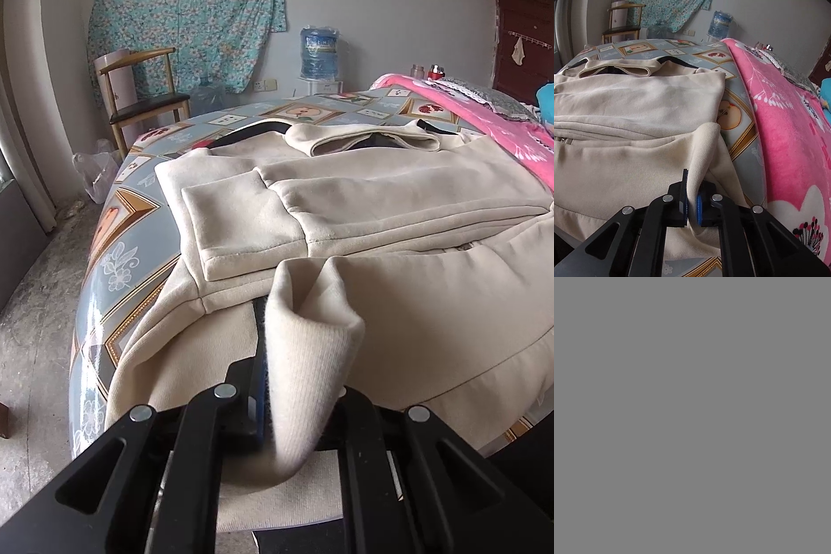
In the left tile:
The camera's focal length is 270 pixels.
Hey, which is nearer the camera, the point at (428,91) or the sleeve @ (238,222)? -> The sleeve @ (238,222), by the look of it.
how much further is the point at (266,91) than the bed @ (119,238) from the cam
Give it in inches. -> That's about 55.2 in.
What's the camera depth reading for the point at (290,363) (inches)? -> I'd estimate 3.0 in.
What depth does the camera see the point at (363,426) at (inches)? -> Its depth is about 2.5 in.
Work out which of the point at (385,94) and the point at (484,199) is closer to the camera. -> The closer one is the point at (484,199).
